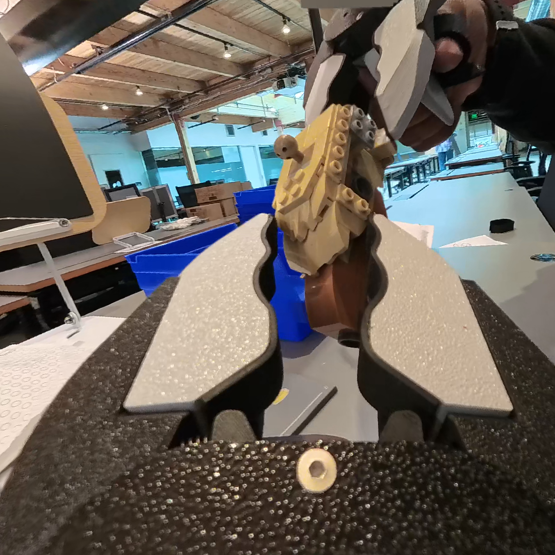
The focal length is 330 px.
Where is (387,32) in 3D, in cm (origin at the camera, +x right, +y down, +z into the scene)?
(6.1, -13.6, 16.3)

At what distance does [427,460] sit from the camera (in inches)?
1.98

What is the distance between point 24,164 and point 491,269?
0.672m

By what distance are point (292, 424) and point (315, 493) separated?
0.204 metres

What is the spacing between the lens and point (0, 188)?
49.5 cm

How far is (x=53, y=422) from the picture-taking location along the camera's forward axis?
0.067 m

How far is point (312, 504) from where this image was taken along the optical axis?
0.159 feet

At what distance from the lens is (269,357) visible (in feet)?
0.240

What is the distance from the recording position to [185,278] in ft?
0.317

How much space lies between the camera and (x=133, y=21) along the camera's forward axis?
4337 millimetres

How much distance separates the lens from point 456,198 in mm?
1448

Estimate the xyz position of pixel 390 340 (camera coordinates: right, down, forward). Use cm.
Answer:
(2.6, 1.4, 7.3)

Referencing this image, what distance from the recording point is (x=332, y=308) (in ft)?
0.381

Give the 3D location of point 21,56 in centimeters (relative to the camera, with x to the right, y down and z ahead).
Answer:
(-248.8, -221.0, 345.9)
